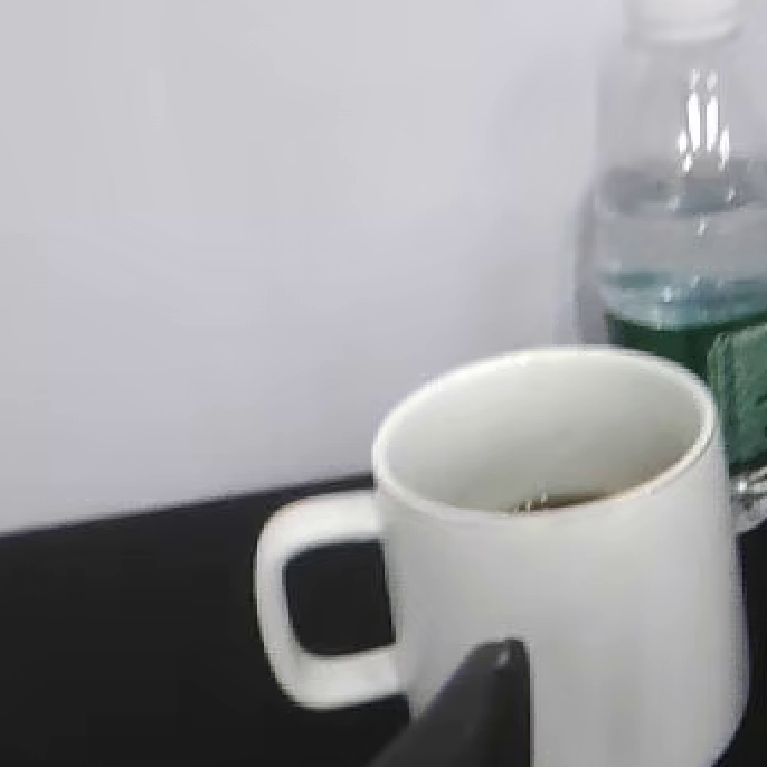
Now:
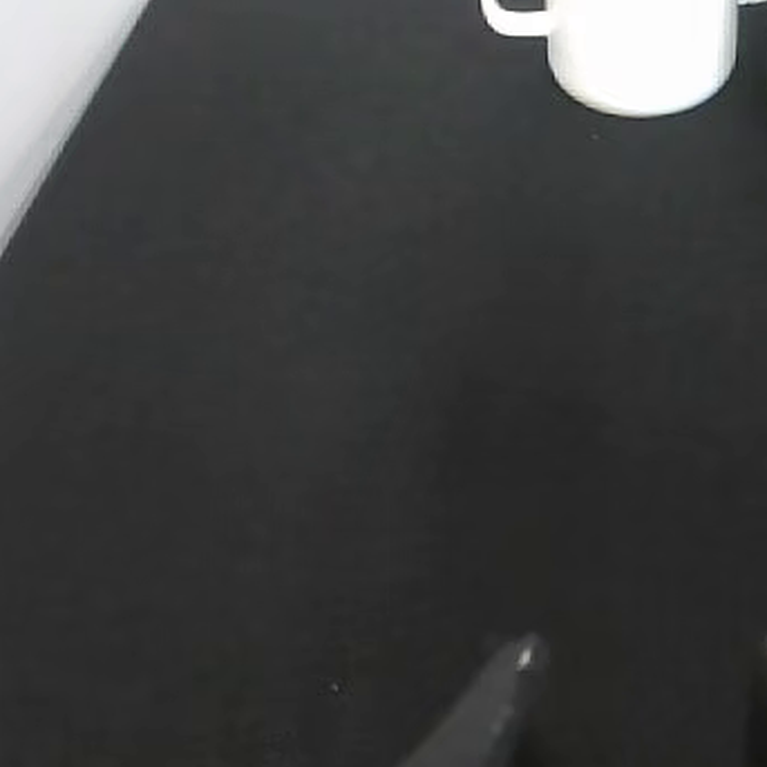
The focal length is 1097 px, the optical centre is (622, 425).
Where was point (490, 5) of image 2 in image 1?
[283, 653]
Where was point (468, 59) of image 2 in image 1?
[257, 741]
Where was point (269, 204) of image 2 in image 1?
out of view
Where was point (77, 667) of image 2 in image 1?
out of view
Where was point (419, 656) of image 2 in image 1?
out of view
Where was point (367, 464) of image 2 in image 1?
out of view
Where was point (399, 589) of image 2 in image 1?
out of view
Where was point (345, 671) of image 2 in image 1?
out of view
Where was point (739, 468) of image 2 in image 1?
out of view
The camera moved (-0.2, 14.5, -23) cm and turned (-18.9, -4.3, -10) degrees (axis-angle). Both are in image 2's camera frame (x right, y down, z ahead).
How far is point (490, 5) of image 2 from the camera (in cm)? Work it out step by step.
Same point in image 1: (283, 653)
Lens distortion: small
With the camera's turn undone = (283, 653) rotated by (18.9, 4.3, 10) degrees = (371, 234)
Shift in y = 234 − 5 = 229 px
Pixels from centre = 234 − 425 = -191 px
Depth = (focal length × move down − pixels from centre × move ahead) ÷ shift = (1097 × 14.5 − (-191) × (-23)) ÷ 229 = (15906.5 − 4393) ÷ 229 = 11513.5 ÷ 229 = 50.3 cm
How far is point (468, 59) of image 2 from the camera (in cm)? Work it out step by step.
Same point in image 1: (257, 741)
Lens distortion: small
With the camera's turn undone = (257, 741) rotated by (18.9, 4.3, 10) degrees = (340, 312)
Shift in y = 312 − 59 = 253 px
Pixels from centre = 312 − 425 = -113 px
Depth = (focal length × move down − pixels from centre × move ahead) ÷ shift = (1097 × 14.5 − (-113) × (-23)) ÷ 253 = (15906.5 − 2599) ÷ 253 = 13307.5 ÷ 253 = 52.6 cm
